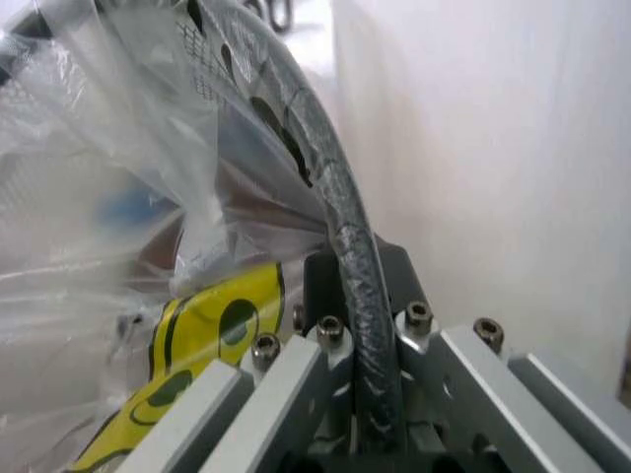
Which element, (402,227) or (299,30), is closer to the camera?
(299,30)

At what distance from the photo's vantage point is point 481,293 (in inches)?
16.14

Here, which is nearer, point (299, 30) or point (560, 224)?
point (299, 30)

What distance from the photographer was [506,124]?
35.1cm

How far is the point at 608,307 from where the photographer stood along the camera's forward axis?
395 mm

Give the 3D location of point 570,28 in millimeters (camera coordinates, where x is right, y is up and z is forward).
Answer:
(261, 160, 319)

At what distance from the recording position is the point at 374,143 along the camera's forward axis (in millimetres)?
374

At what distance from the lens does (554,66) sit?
0.330 meters

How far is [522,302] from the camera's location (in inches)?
16.02

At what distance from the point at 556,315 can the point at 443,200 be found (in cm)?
19.2

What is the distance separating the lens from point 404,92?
35.5 cm

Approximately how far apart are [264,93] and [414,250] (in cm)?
33.5

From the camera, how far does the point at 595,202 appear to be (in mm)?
362

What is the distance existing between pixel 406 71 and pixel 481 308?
0.247m

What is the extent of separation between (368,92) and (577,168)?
243 millimetres

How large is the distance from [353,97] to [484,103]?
143 millimetres

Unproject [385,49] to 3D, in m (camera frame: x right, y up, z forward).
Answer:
(0.079, 0.154, 0.346)

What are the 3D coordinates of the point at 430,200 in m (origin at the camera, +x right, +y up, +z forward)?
(0.142, 0.035, 0.385)

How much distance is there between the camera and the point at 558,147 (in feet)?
1.152

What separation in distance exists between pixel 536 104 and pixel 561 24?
0.059 metres

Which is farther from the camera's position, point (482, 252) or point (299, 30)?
point (482, 252)
